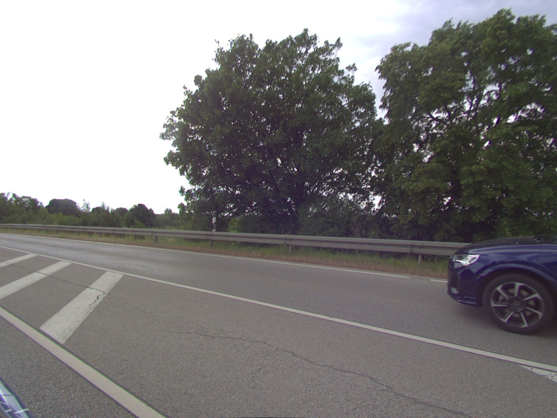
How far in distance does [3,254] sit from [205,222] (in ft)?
26.5

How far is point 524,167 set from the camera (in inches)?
407

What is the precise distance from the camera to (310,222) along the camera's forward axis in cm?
1332

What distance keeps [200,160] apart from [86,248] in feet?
20.8

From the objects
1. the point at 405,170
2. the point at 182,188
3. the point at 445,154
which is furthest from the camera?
the point at 182,188

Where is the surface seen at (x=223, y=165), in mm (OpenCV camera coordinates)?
(-2501, -1931, 15714)

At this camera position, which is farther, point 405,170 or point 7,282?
point 405,170

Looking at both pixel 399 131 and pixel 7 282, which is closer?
pixel 7 282

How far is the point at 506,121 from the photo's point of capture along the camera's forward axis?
12.3 m

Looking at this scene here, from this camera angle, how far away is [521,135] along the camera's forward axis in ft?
34.5

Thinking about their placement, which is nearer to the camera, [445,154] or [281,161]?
[445,154]

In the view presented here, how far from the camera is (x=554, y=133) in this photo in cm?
1156

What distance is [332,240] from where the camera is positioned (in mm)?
10066

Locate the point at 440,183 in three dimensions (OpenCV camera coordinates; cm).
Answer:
(508, -79, 1105)

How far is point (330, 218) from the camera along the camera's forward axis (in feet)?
41.9

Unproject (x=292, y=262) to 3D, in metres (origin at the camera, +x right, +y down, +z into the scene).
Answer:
(0.39, 1.51, 10.09)

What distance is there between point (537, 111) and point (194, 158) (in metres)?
13.1

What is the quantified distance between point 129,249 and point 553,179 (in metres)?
15.5

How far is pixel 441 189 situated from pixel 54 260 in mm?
12673

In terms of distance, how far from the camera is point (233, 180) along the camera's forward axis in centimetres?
1491

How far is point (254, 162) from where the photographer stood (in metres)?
13.8

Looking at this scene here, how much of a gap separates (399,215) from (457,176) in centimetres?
244

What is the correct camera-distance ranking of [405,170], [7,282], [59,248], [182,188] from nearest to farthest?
[7,282], [405,170], [59,248], [182,188]
